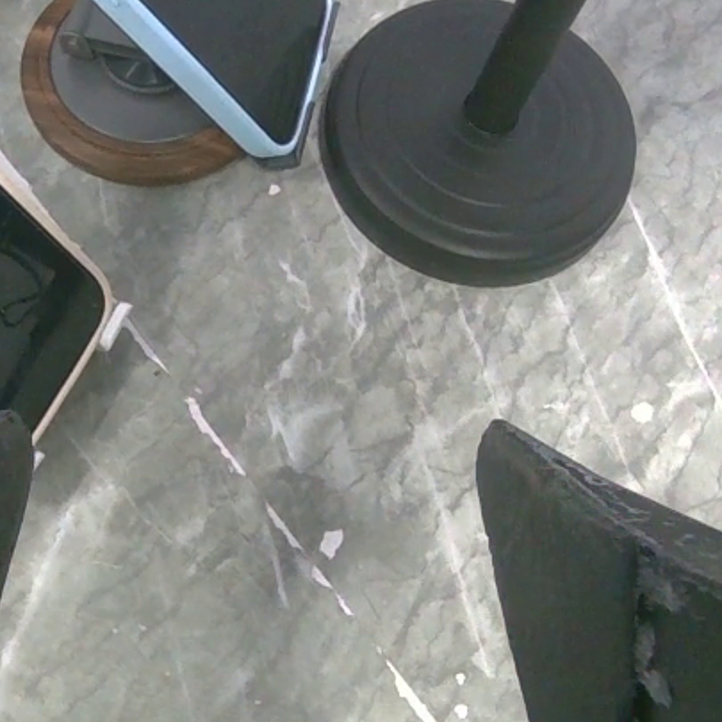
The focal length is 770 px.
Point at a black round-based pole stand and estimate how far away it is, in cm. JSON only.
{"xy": [476, 113], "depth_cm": 25.4}
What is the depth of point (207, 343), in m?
0.25
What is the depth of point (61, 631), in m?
0.22
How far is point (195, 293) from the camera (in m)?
0.26
